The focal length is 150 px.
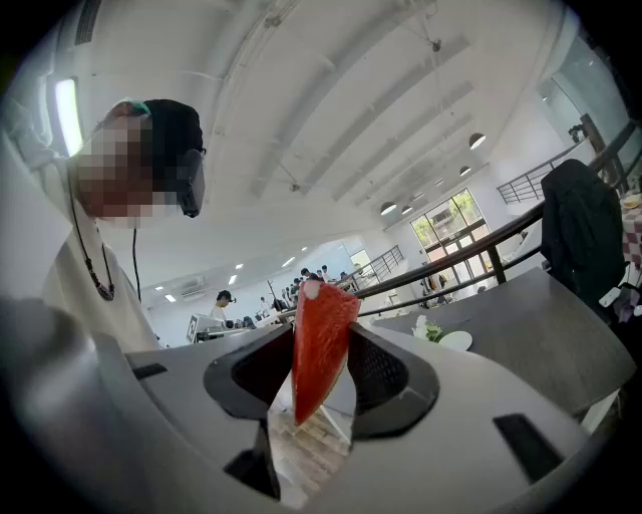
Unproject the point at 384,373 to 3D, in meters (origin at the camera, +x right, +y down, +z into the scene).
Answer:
(0.032, 0.061, 0.062)

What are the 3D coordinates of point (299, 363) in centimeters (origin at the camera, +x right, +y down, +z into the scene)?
(-1.3, 6.6, 8.0)

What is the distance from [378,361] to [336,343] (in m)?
0.027

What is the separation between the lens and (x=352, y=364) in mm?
86

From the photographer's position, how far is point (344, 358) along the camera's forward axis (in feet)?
0.288

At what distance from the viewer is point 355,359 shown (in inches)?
3.28

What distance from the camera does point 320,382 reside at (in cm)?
8.1

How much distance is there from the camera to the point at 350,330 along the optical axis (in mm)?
88

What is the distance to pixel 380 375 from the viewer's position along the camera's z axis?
0.064 metres

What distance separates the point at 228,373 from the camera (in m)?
0.045

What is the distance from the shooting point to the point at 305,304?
3.39 inches

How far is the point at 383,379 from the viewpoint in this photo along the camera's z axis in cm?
6.2

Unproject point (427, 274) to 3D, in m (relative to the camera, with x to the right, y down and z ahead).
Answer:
(0.573, 0.108, 0.713)
